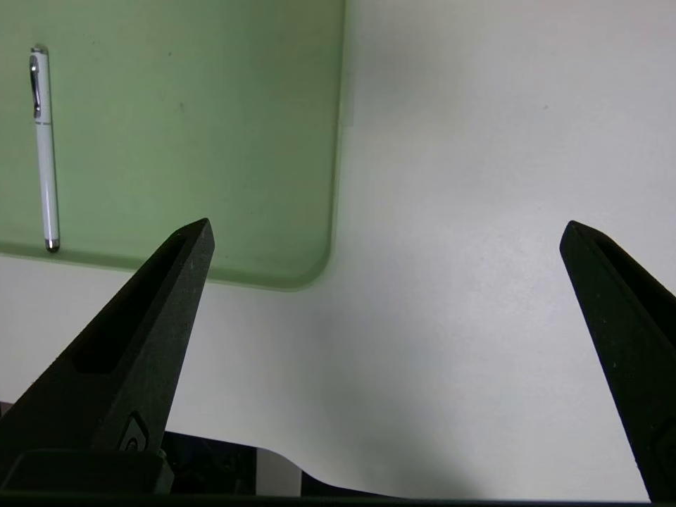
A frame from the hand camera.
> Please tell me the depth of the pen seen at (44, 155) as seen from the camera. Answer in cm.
32.0 centimeters.
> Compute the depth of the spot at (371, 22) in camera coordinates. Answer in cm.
27.9 centimeters.
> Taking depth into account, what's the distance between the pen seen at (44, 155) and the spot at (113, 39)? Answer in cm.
9.4 centimeters.
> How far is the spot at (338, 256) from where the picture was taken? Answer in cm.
31.1 centimeters.
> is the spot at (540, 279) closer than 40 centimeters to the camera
Yes.
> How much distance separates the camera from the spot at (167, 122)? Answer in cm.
30.8 centimeters.
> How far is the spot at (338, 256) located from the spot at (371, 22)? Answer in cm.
14.7 centimeters.
